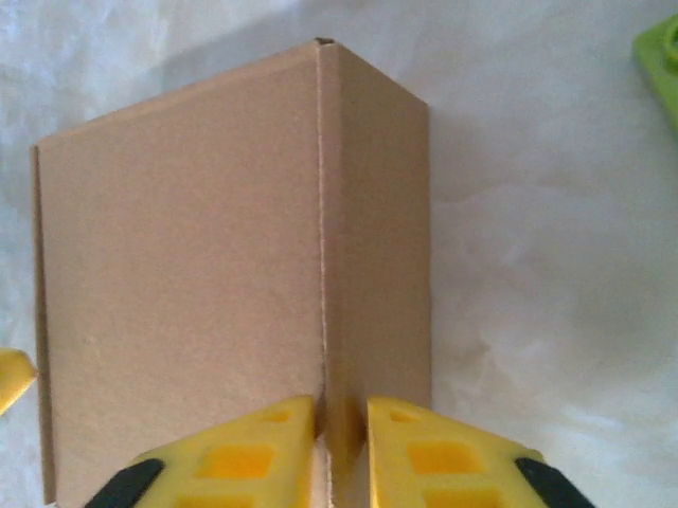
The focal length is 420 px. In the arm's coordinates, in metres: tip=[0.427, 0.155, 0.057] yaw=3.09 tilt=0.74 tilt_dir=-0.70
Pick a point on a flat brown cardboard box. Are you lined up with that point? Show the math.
Flat brown cardboard box: at (192, 275)
Going straight down, the gripper lands at: (342, 415)
Gap right in the image ≈ -0.045 m
Gap up in the image ≈ 0.031 m
Image right, in the arm's axes = (cos(yaw), sin(yaw)) = (cos(3.09), sin(3.09)) = (-0.999, 0.052)
Image up, in the arm's axes = (-sin(yaw), cos(yaw)) = (-0.052, -0.999)
Move = gap right × image right + gap up × image up = -0.045 × (-0.999, 0.052) + 0.031 × (-0.052, -0.999) = (0.043, -0.033) m
New position = tip + move = (0.427, 0.155) + (0.043, -0.033) = (0.470, 0.122) m
Distance to move = √(0.043² + (-0.033)²) = 0.054 m
Lined up (within 0.02 m)? 0.054 ≥ 0.02, so no
